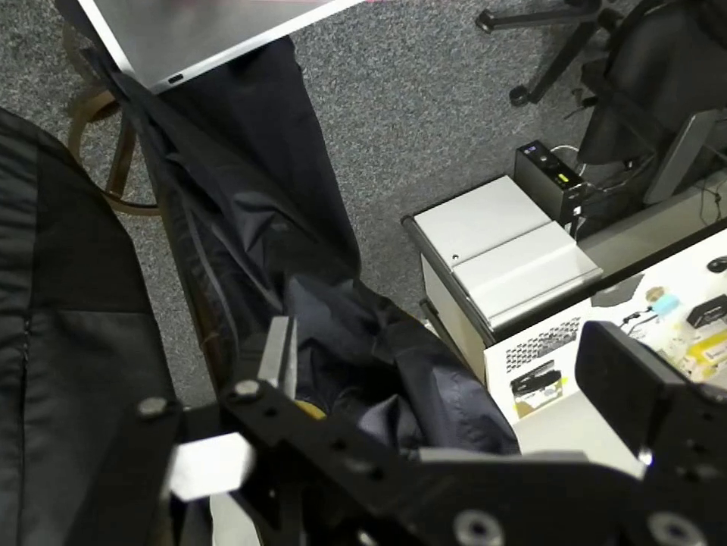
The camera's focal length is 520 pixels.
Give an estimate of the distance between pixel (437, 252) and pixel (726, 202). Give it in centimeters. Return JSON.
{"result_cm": 151.2}

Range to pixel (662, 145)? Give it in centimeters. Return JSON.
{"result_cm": 122.4}

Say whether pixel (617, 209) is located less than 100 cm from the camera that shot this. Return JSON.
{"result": false}

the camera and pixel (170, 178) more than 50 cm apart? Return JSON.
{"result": true}

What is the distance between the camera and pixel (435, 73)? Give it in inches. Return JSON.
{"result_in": 68.5}

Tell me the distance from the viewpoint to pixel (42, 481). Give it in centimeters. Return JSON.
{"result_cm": 29.2}

